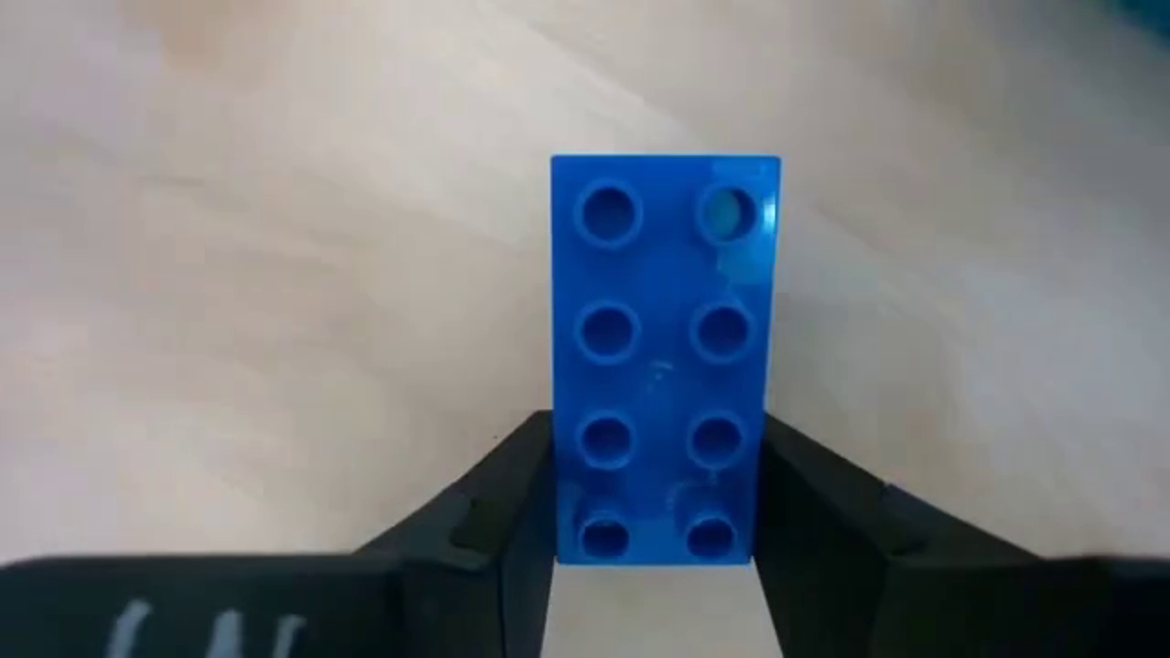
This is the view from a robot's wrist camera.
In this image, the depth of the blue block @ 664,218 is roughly 8.1 centimeters.
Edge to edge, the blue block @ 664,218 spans 3.1 centimeters.
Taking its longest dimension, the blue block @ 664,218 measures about 6.0 centimeters.
